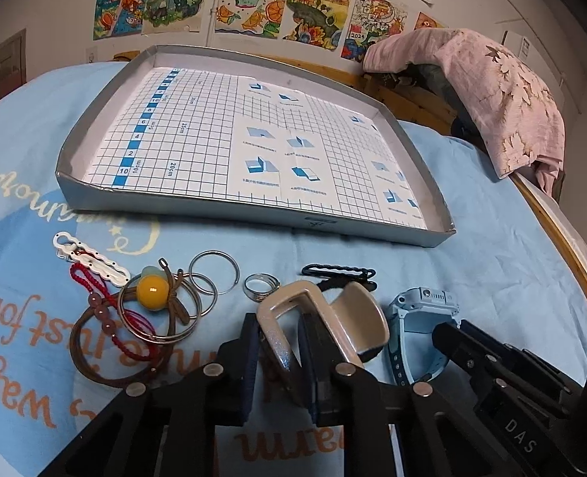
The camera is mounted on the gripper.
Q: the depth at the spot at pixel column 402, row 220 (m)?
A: About 0.252 meters from the camera.
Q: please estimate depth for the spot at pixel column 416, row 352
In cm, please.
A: Close to 14.3 centimeters.
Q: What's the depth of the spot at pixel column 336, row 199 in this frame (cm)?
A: Somewhere near 22.6 centimeters.
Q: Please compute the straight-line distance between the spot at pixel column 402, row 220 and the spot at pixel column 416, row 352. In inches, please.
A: I'd say 5.8 inches.
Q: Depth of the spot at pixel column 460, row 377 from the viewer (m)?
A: 0.130 meters or so.
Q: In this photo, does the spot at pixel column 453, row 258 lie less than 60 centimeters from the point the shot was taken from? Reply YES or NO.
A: YES
